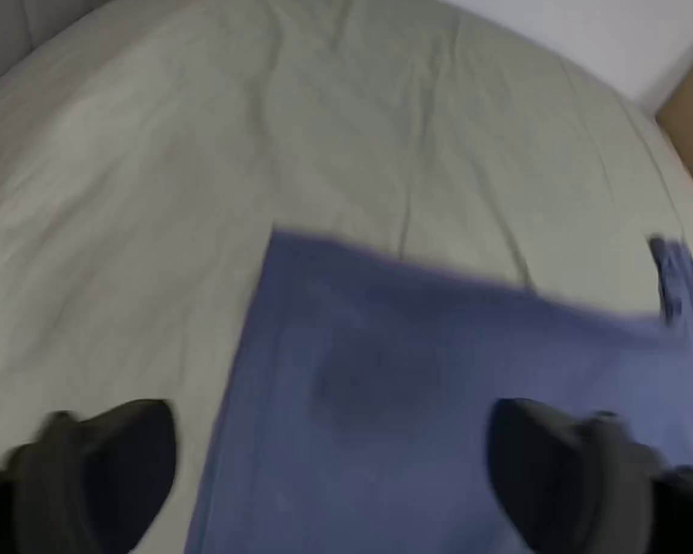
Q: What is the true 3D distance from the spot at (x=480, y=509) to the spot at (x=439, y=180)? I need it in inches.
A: Approx. 9.8in
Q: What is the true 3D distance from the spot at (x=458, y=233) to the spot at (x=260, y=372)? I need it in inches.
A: Approx. 7.0in
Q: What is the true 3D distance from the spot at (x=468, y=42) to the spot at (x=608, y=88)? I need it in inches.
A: Approx. 21.2in
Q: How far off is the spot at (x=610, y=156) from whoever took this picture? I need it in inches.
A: Approx. 16.7in
